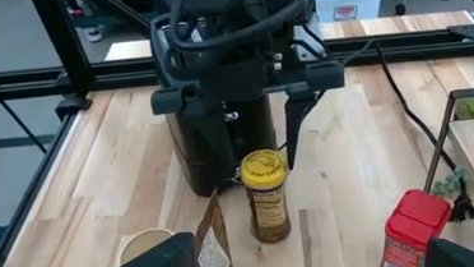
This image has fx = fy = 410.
Scanning upward from the bottom edge of the image, which of the brown spice packet near (x=212, y=248) or the spice jar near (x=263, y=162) do you hit first?
1: the spice jar 2: the brown spice packet
Answer: 2
Suppose the image is mirrored top-to-bottom; is the spice jar then positioned higher in it than the brown spice packet near (x=212, y=248)?
1: no 2: yes
Answer: 1
